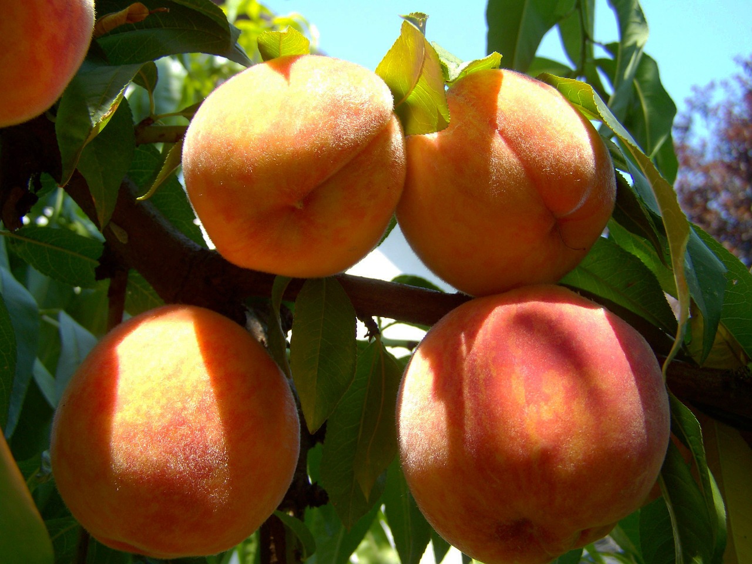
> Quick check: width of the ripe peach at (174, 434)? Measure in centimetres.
approximately 7.3 centimeters
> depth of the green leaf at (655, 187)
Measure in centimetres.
approximately 30.9 centimeters
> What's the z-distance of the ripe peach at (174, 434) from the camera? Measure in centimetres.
approximately 31.4 centimeters
